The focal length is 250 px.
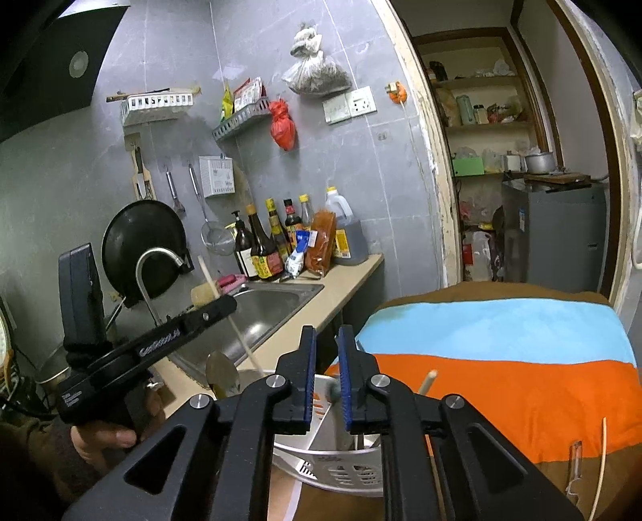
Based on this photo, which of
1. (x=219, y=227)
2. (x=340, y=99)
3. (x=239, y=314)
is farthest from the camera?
(x=219, y=227)

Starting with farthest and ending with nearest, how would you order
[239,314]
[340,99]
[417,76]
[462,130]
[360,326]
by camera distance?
[462,130], [360,326], [239,314], [340,99], [417,76]

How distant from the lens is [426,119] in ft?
1.858

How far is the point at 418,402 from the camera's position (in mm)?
69

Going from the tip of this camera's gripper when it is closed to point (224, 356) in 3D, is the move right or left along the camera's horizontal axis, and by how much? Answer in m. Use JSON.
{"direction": "left", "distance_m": 0.099}

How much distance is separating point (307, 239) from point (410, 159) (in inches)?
16.36

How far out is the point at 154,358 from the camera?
112 millimetres

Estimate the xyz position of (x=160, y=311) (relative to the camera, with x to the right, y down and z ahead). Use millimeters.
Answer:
(-544, 138, 689)

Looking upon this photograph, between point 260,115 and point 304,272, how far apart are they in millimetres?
594

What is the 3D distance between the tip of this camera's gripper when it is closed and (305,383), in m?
0.049

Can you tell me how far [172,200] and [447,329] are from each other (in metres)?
0.880

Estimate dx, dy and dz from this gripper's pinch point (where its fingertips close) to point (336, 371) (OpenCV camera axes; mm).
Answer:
(21, 124, 242)

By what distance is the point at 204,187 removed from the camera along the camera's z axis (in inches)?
31.65

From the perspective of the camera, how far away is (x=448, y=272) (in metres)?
0.726

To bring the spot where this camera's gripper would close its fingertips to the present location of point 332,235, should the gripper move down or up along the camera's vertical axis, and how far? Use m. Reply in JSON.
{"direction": "up", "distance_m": 0.142}

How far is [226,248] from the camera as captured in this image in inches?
34.71

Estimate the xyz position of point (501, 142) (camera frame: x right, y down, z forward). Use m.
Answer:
(1.379, -0.985, 1.333)

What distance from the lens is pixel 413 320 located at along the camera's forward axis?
424 mm

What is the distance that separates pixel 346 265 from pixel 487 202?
4.954 ft

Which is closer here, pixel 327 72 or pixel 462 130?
pixel 327 72

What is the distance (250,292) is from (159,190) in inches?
19.21

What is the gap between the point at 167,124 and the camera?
65.7cm

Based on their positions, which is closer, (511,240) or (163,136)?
(163,136)

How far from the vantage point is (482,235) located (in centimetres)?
142.4

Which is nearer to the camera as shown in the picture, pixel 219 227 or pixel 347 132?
pixel 347 132

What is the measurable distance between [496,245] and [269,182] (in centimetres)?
148.2

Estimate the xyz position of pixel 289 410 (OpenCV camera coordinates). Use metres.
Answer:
(-0.011, 0.045, 0.069)
